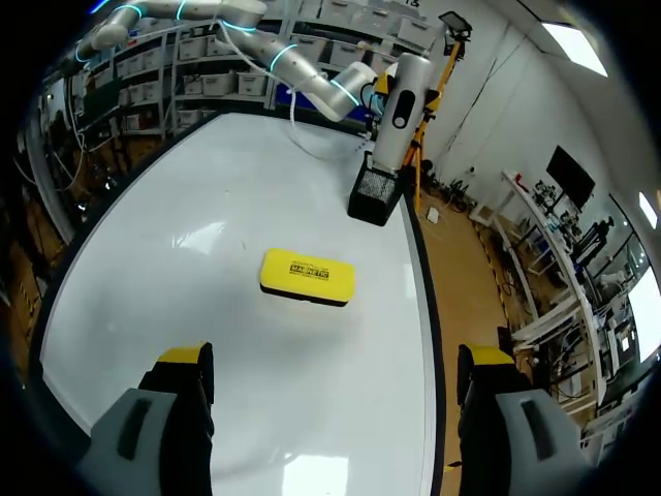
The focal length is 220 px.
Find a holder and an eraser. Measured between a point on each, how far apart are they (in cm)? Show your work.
Holder: pixel (374, 194), depth ≈ 34.2 cm
Eraser: pixel (307, 275), depth ≈ 25.4 cm
Difference in the image plane ≈ 15.5 cm
Depth difference = 34.2 - 25.4 = 8.8 cm
Straight-line distance = sqrt(difference in the image plane^2 + depth difference^2) = sqrt(15.5^2 + 8.8^2) = 17.8 cm
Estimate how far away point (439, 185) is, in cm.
237.7
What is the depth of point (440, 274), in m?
1.499
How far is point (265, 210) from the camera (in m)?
0.332
